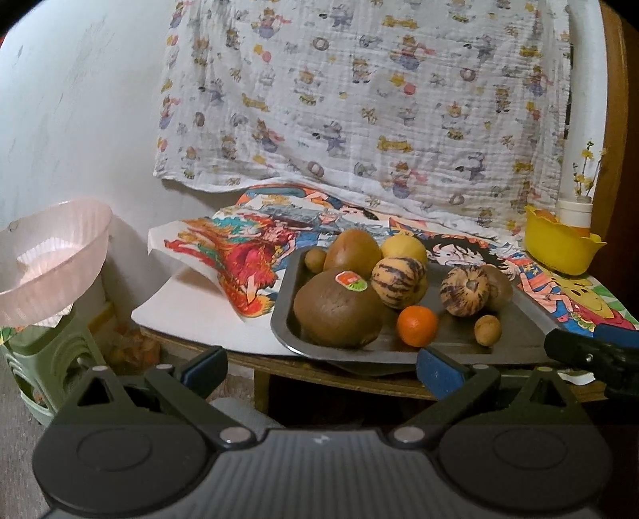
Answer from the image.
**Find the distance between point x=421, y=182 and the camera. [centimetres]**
Approximately 58 cm

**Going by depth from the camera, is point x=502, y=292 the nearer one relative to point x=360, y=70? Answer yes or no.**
Yes

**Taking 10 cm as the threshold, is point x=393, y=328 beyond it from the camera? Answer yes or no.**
Yes

